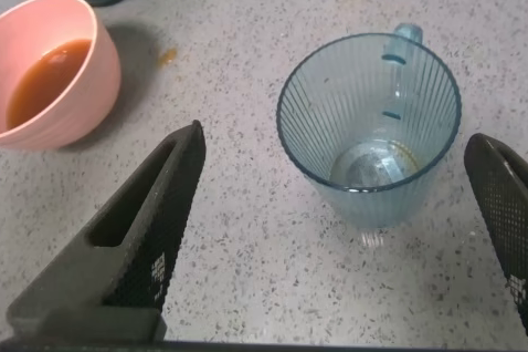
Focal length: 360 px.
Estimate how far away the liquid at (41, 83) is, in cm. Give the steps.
Real size ≈ 10.6 cm
Endpoints: (6, 119), (86, 39)
Size in the image = √((86 - 6)² + (119 - 39)²) = 113 px
Depth = focal length · real size / size in the image = 360 · 10.6 / 113 = 33.8 cm
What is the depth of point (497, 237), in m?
0.10
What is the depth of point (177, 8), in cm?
38.9
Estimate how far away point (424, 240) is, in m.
0.24
